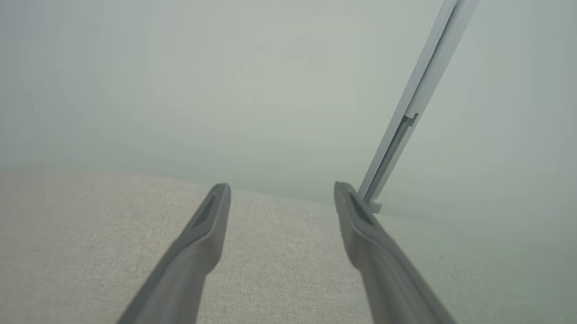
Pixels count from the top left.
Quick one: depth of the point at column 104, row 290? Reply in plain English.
The point at column 104, row 290 sits about 8.1 in away.
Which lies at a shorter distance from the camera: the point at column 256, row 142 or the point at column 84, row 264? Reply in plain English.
The point at column 84, row 264 sits closer.
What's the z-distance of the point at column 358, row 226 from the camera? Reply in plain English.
The depth is 3.2 in.
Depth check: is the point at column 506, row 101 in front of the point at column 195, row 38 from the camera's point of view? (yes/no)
No.
